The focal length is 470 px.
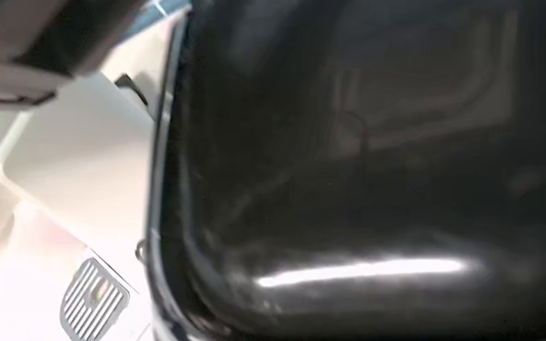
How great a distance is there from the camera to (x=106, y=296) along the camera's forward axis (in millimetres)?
439

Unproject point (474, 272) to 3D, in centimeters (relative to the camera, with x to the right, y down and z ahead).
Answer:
(2.1, 1.1, 6.0)

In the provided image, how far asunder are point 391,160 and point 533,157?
0.014m

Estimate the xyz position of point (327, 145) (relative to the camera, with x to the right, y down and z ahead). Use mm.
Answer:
(7, -3, 74)

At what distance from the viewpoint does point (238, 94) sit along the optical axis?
0.294ft

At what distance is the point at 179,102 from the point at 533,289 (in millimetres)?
67

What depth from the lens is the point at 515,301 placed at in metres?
0.058

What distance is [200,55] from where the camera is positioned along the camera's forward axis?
3.96 inches

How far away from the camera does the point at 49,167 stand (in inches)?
11.76

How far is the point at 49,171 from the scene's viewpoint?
0.981ft

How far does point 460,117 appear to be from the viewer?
0.066m

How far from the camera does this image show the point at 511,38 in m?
0.068

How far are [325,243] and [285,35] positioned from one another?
0.037m

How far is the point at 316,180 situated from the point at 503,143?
2.1 cm

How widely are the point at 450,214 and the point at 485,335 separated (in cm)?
1.3

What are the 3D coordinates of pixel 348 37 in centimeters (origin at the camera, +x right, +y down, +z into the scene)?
(0.9, -1.7, 8.0)

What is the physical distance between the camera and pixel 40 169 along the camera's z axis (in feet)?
0.966
